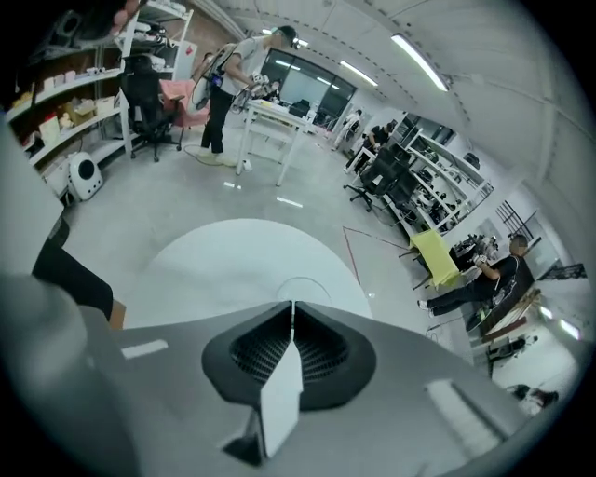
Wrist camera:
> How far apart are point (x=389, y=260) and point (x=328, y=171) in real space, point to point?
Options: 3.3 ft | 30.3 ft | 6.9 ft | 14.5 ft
6.9 ft
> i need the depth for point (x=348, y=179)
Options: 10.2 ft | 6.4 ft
10.2 ft
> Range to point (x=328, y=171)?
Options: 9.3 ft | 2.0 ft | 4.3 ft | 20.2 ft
9.3 ft
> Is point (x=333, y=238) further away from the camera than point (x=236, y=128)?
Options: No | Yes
No
